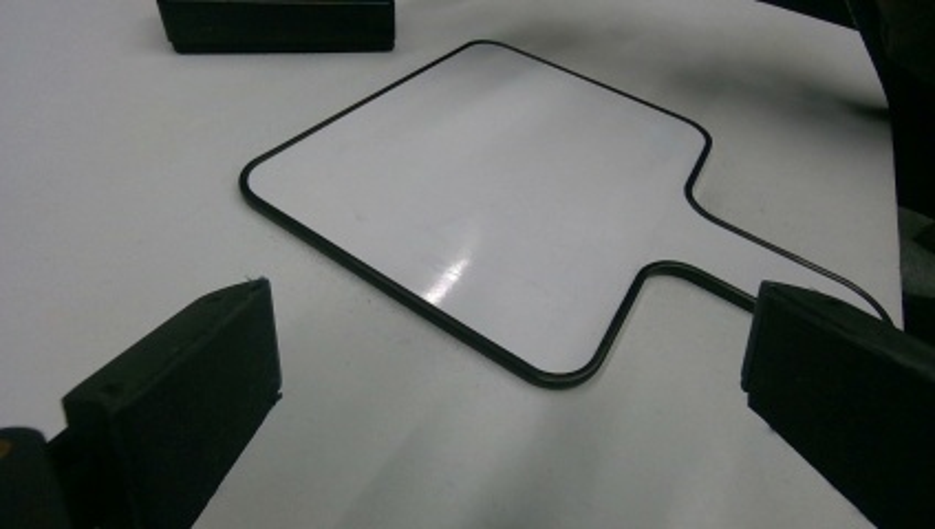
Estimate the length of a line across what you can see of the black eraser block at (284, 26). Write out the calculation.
Actual size ≈ 12.2 cm
Opposite edges: (166, 26), (393, 26)
Size in pixels = 393 − 166 = 227 px
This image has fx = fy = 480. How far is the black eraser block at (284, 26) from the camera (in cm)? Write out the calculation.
Depth = focal length × actual size ÷ size in pixels = 480 × 12.2 ÷ 227 = 25.8 cm
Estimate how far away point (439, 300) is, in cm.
16.9
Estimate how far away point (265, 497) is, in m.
0.123
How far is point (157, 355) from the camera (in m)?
0.062
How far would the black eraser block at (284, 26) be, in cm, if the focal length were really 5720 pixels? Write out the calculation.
Depth = focal length × actual size ÷ size in pixels = 5720 × 12.2 ÷ 227 = 307.4 cm
